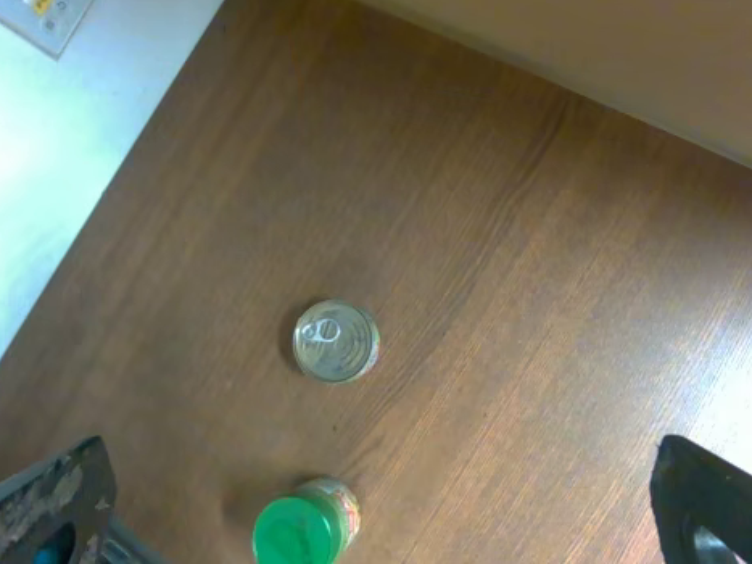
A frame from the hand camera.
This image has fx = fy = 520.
> Depth reading at the green-lidded jar located at column 306, row 524?
[A] 39.9 centimetres
[B] 62.6 centimetres
[A] 39.9 centimetres
> Give the depth of the can located at column 335, row 339 relative to the camera.
[A] 47.5 centimetres
[B] 88.5 centimetres
[A] 47.5 centimetres
> Give your best guess for how wide the can located at column 335, row 339 is.
[A] 7.9 centimetres
[B] 5.3 centimetres
[C] 11.6 centimetres
[D] 3.6 centimetres
[A] 7.9 centimetres
